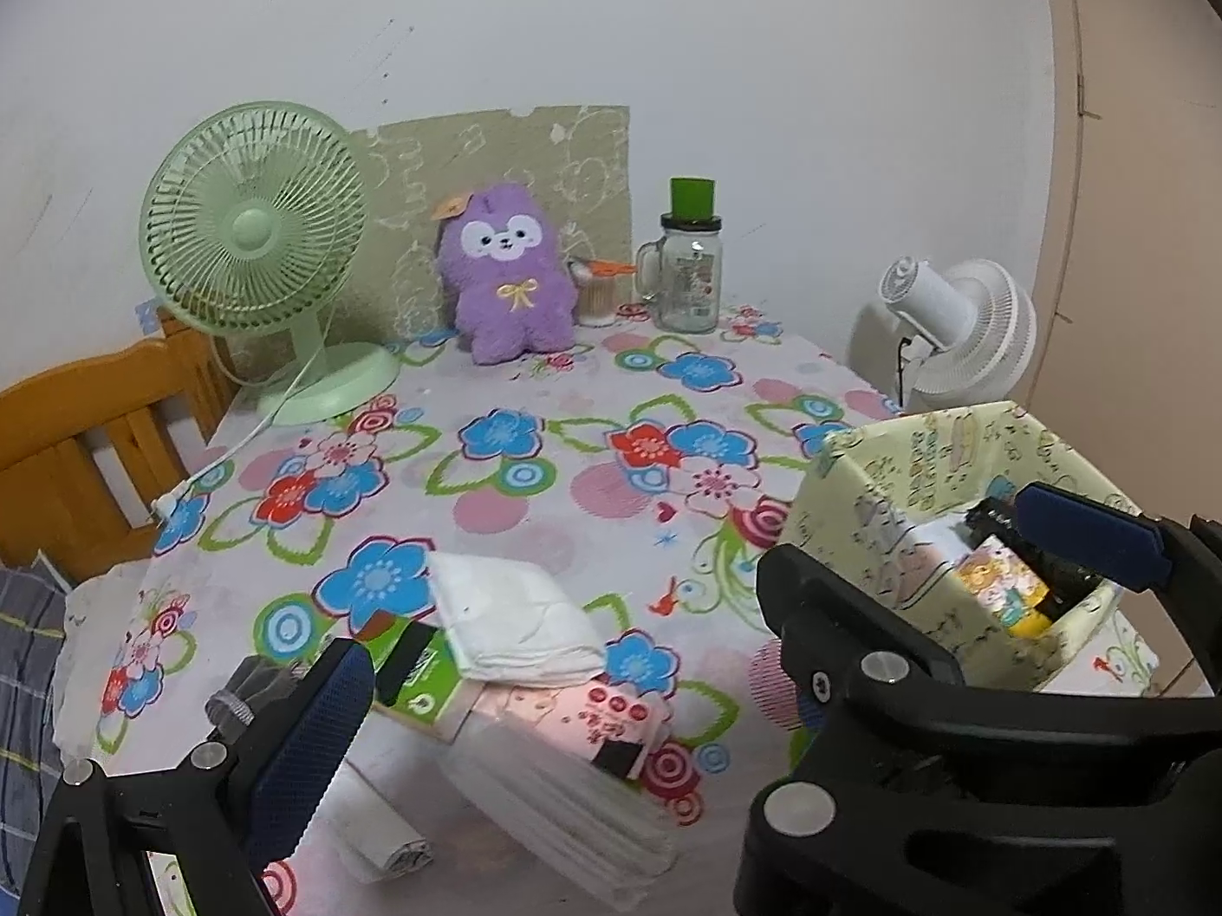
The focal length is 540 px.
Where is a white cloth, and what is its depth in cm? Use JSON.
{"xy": [510, 626], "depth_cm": 23.6}
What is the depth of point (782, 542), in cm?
29.5
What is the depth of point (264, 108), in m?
0.288
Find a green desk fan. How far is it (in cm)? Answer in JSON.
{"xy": [255, 215], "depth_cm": 32.5}
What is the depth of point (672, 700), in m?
0.247
